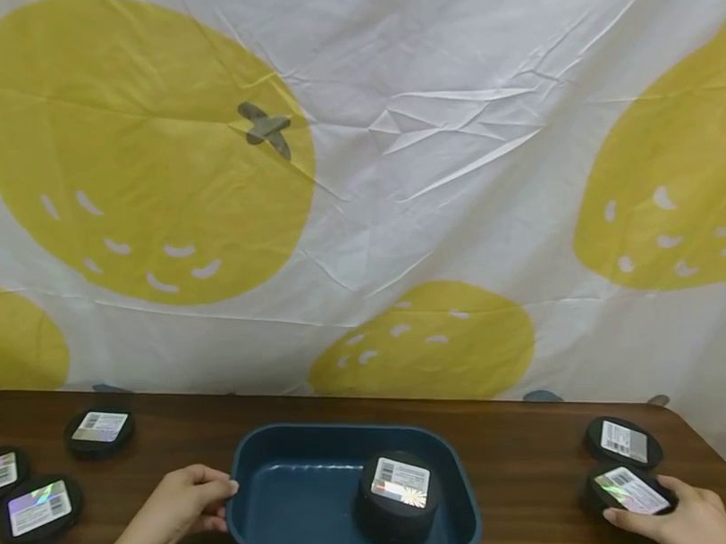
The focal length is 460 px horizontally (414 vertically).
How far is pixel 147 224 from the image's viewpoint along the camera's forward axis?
436mm

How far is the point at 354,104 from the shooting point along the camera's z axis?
416 mm

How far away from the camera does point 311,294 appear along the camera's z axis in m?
0.518

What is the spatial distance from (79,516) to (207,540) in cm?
14.0

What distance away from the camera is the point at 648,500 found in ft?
1.702

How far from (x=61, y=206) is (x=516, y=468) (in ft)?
2.017

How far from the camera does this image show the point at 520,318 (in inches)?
23.71

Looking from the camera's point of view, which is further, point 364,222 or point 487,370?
point 487,370

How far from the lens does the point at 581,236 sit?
554 mm

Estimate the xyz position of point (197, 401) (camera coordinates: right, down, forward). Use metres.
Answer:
(-0.239, 0.209, 0.637)

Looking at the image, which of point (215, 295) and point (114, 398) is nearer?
point (215, 295)

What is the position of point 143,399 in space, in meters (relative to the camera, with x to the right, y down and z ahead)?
(-0.316, 0.203, 0.621)

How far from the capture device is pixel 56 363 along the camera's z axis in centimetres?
55.6

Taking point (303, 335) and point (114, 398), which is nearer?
point (303, 335)

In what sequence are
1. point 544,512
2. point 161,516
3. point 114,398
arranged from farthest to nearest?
1. point 114,398
2. point 544,512
3. point 161,516

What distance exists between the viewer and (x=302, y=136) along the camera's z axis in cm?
41.6

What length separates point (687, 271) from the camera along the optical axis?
59.6cm

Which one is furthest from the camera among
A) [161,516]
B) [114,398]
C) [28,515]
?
[114,398]

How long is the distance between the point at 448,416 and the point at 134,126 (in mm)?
559

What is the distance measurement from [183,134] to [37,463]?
0.439 meters

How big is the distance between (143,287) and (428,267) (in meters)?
0.319

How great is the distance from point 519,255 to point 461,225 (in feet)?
0.315

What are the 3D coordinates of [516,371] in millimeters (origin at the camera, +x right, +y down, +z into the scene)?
(208, 153, 665)
